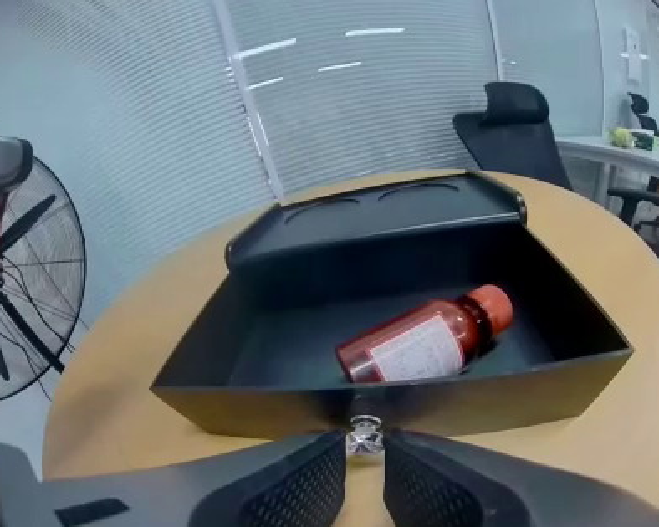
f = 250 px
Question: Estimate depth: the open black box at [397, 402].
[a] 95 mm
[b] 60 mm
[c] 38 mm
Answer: a

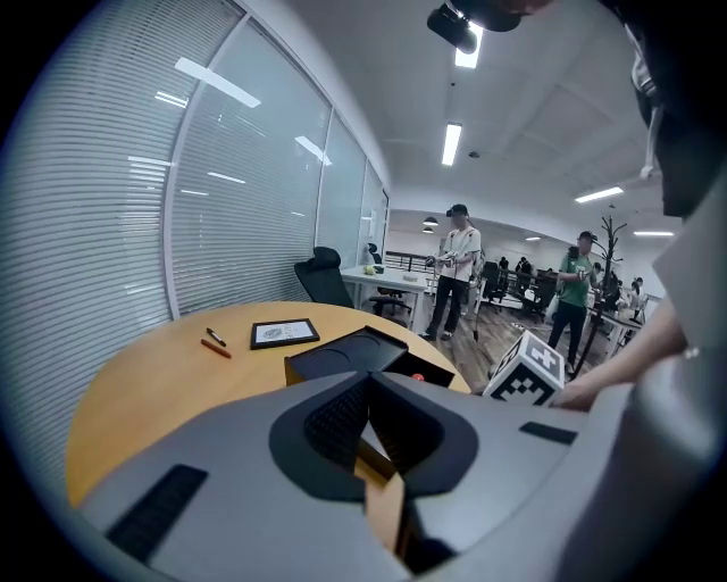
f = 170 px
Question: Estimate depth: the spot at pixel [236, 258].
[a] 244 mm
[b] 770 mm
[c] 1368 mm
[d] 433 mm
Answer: b

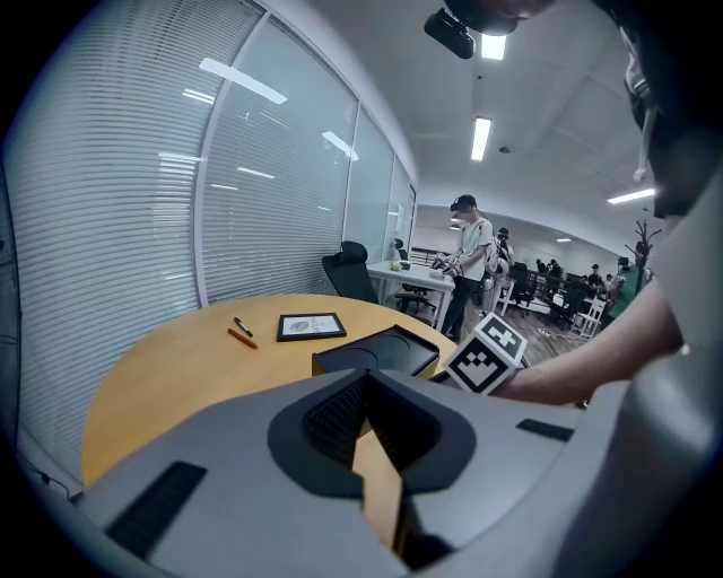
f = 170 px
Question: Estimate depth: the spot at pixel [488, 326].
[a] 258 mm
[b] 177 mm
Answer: b

